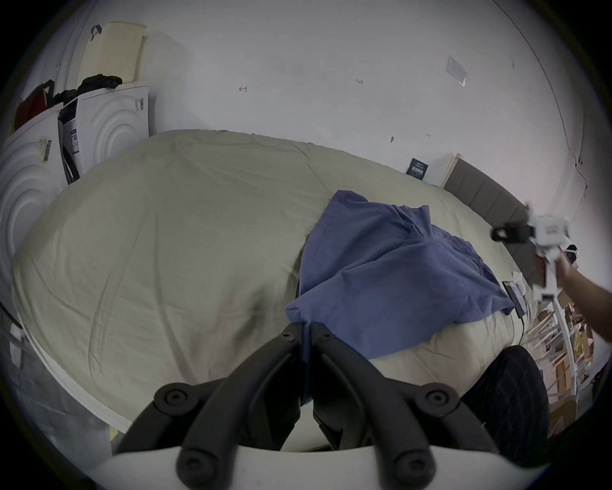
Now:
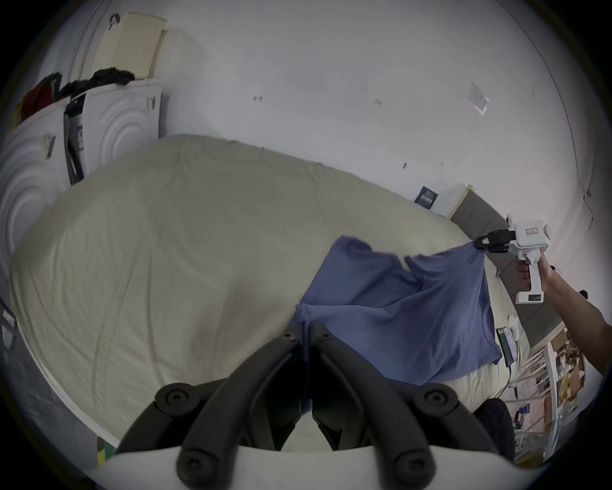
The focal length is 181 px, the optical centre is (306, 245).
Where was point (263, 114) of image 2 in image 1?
[250, 102]
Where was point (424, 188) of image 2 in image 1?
[413, 160]
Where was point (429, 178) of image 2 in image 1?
[418, 151]
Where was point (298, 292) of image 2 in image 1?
[303, 234]
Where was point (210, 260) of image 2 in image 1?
[216, 214]
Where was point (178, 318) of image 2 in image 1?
[185, 264]
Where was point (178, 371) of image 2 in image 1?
[185, 315]
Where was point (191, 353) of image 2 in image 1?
[199, 295]
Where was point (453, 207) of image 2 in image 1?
[444, 176]
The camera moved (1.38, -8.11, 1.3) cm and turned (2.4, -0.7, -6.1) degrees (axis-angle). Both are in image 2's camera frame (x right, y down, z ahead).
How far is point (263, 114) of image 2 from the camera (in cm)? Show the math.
Match in image 1: (250, 102)
Lens distortion: too large to triangulate
Estimated depth ~ 82.8 cm
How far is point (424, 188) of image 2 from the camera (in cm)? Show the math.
Match in image 1: (413, 160)
Lens distortion: too large to triangulate
Estimated depth ~ 109.5 cm
